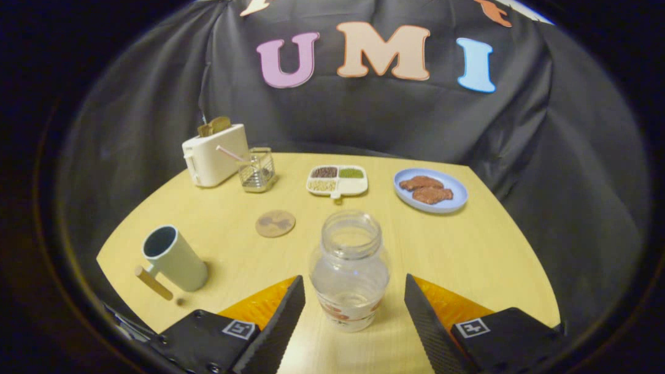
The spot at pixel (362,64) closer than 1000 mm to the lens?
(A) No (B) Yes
(B)
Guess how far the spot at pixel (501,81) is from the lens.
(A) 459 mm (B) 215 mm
(A)
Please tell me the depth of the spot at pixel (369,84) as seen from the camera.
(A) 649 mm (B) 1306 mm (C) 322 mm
(A)
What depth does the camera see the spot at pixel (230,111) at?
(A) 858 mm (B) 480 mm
(A)
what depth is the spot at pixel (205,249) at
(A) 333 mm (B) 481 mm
(A)
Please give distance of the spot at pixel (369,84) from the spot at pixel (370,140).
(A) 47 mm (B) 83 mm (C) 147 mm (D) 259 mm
(D)
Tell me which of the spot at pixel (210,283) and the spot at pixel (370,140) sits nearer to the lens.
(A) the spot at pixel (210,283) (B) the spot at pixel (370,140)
(A)
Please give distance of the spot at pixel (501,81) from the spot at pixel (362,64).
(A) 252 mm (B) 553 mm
(B)
